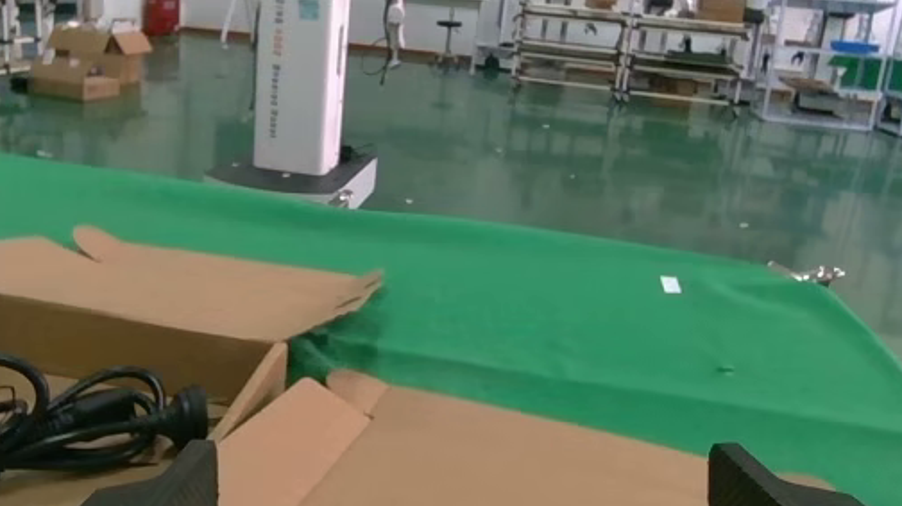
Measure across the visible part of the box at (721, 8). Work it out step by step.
True span ~ 34.9 cm
Opposite edges: (698, 5), (744, 11)
Span in the image = sqrt((744 - 698)**2 + (11 - 5)**2) = 46 px
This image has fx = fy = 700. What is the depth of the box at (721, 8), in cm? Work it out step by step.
Distance from the camera = focal length * true span / span in the image = 700 * 34.9 / 46 = 531.1 cm
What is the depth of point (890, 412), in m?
0.509
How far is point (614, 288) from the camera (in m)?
0.677
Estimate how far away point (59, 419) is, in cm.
38.8
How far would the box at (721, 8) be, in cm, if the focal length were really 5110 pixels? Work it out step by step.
Distance from the camera = focal length * true span / span in the image = 5110 * 34.9 / 46 = 3876.9 cm
